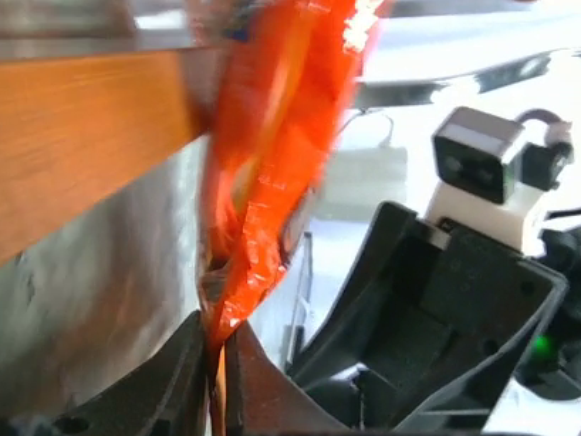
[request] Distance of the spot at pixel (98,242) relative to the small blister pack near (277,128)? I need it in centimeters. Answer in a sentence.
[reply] Measured point to point, the small blister pack near (277,128) and the spot at pixel (98,242) are 5.2 cm apart.
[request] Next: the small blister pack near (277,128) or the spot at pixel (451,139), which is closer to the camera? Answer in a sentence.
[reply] Weighing the small blister pack near (277,128) against the spot at pixel (451,139) for camera distance, the nearer is the small blister pack near (277,128).
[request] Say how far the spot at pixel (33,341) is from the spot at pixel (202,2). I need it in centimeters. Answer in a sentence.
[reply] The estimated distance from the spot at pixel (202,2) to the spot at pixel (33,341) is 15.2 cm.
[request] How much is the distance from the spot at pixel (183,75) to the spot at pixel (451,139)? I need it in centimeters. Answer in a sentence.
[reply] The spot at pixel (183,75) and the spot at pixel (451,139) are 18.9 cm apart.
